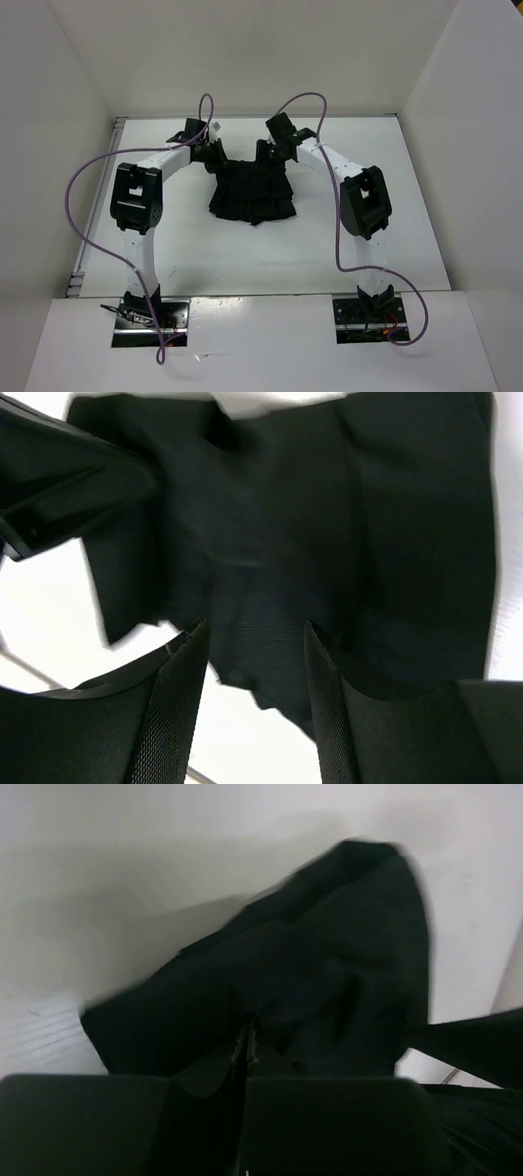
Measured from the camera, the clothing at (277, 539) is 18.7 cm away.
The distance between the camera and point (435, 611) comes out to 17.5 cm.
Of point (27, 454) and point (374, 622), the one with the larger depth is point (374, 622).
